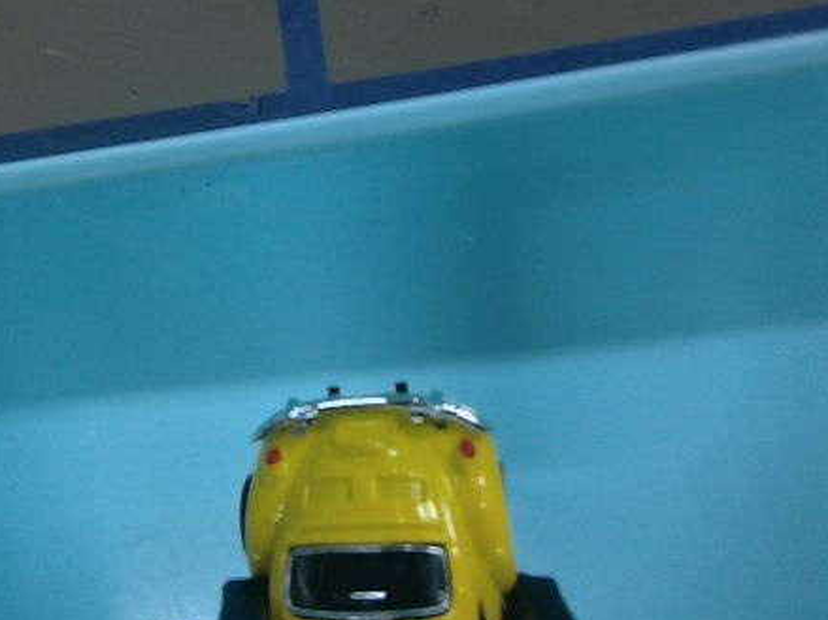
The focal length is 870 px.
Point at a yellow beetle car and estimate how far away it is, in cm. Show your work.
Pixel: (372, 500)
Opposite edges: (268, 590), (516, 568)
Size in pixels = sqrt((516 - 268)**2 + (590 - 568)**2) = 249 px
True size ~ 4.1 cm
Depth = focal length * true size / size in pixels = 870 * 4.1 / 249 = 14.3 cm
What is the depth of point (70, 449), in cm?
25.3
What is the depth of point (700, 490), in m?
0.23
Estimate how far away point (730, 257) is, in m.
0.21
